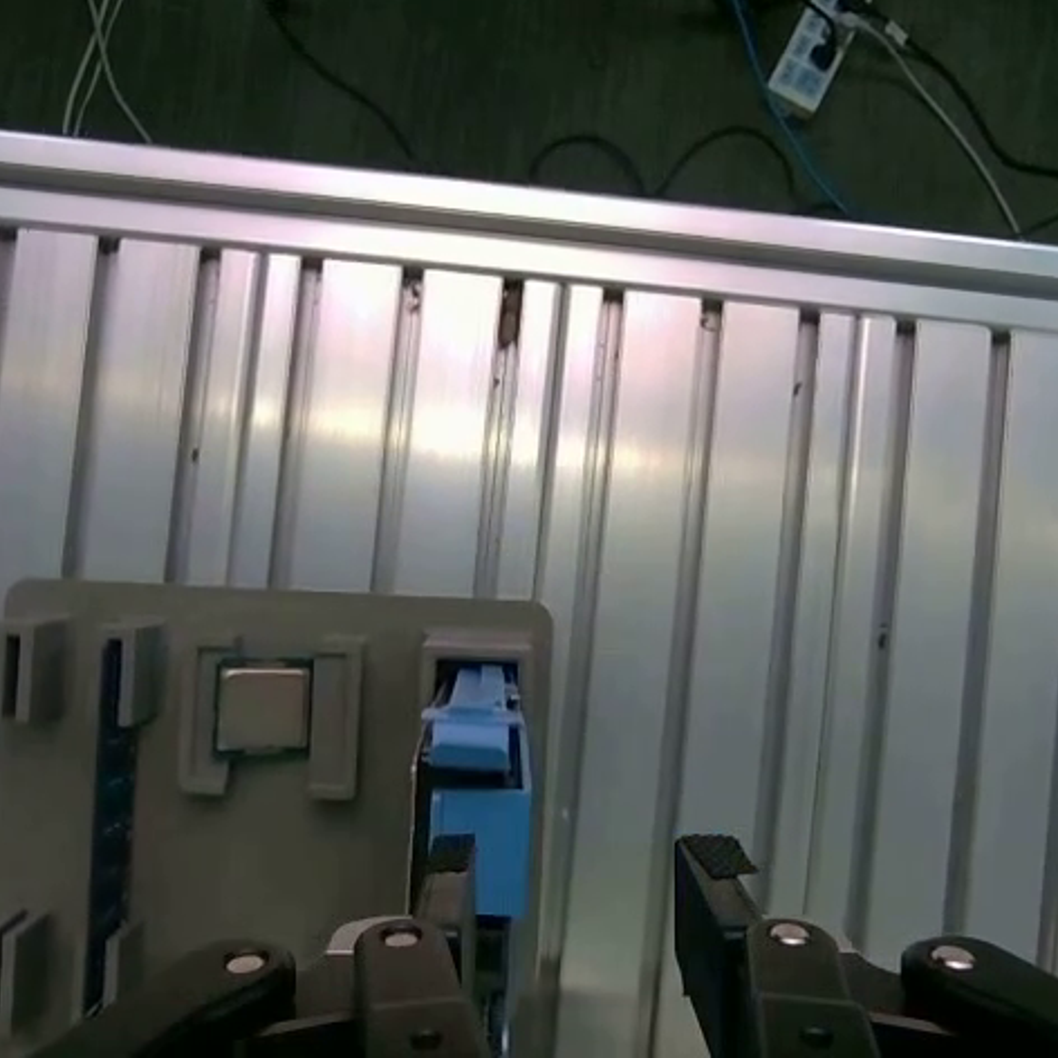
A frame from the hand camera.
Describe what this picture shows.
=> A black two-fingered gripper is above a grooved metal table holding a grey board with a square silver piece and a blue part in its holders, with cables and a power strip on the dark floor beyond.
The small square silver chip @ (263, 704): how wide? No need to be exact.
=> 3 cm
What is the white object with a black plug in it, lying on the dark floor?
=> It is a power strip.
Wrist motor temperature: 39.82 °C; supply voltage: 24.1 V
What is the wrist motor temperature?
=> The wrist motor temperature is 39.82 °C.
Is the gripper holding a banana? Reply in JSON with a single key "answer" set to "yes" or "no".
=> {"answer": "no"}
